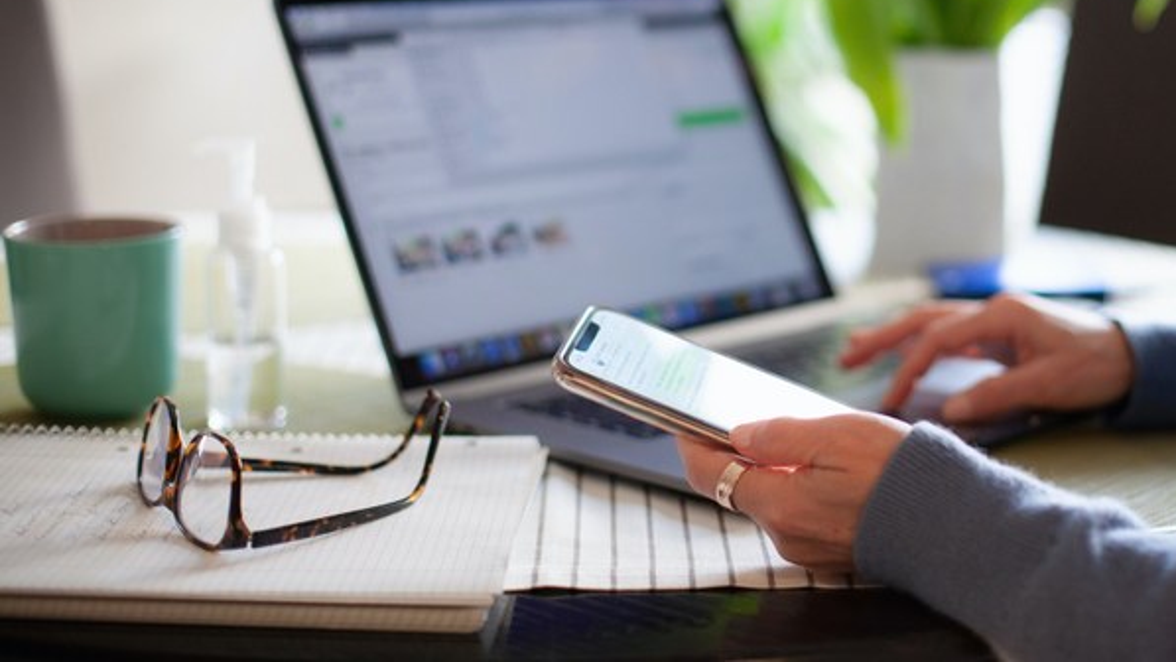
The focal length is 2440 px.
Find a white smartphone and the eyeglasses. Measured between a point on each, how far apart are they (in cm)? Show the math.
White smartphone: pixel (674, 381), depth ≈ 103.2 cm
Eyeglasses: pixel (219, 481), depth ≈ 102.4 cm
Offset across the image ≈ 19.5 cm
Depth offset = 103.2 − 102.4 = 0.8 cm
Total distance = √(offset across the image² + depth offset²) = √(19.5² + 0.8²) = 19.5 cm
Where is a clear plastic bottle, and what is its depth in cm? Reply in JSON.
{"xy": [245, 306], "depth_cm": 119.6}
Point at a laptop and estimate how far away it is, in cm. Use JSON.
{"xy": [558, 192], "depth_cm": 130.1}
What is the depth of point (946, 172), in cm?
155.8
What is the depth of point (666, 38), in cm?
138.9
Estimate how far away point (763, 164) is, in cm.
140.9
